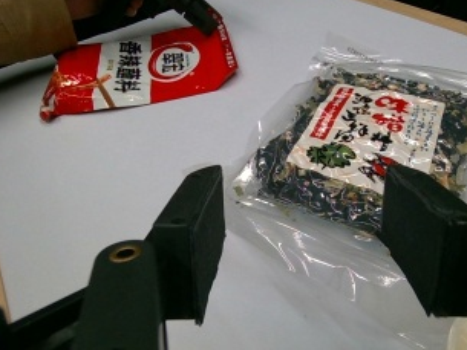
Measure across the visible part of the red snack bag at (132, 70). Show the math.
Real span ≈ 20.7 cm
Endpoints: (44, 92), (231, 47)
Apparent span = √((231 - 44)² + (92 - 47)²) = 192 px
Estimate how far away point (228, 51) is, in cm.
39.2
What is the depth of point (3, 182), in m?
0.289
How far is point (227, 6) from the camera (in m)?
0.512
